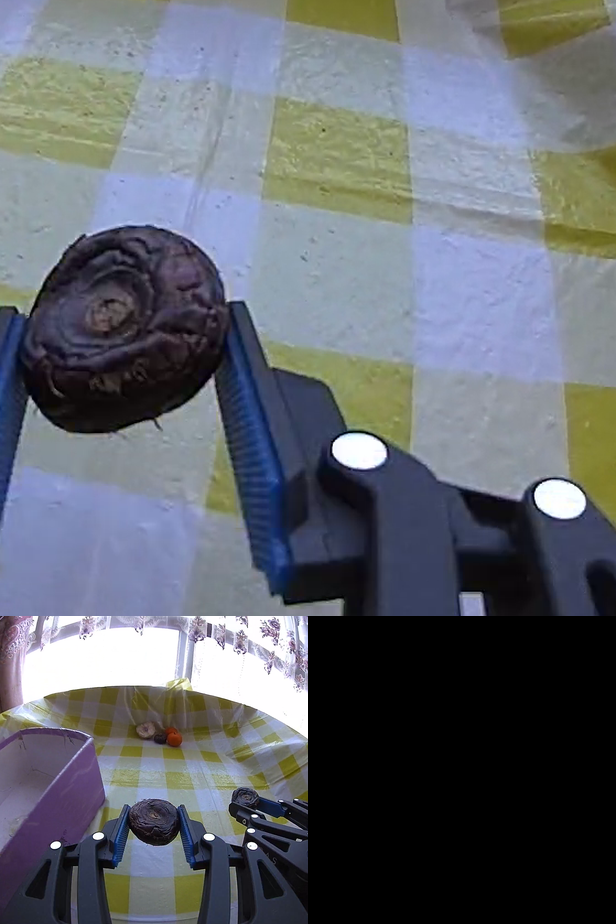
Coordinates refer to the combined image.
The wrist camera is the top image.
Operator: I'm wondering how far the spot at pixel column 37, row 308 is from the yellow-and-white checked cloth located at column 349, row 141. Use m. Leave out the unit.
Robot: 0.181
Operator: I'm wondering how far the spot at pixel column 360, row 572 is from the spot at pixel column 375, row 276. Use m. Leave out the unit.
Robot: 0.165
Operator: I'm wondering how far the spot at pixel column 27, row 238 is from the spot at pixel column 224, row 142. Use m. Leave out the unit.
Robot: 0.085
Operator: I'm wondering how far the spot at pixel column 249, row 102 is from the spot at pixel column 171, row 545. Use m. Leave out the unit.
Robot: 0.174
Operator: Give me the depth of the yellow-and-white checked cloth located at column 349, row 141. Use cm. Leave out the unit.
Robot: 26.7
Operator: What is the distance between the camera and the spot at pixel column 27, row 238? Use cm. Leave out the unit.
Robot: 21.2
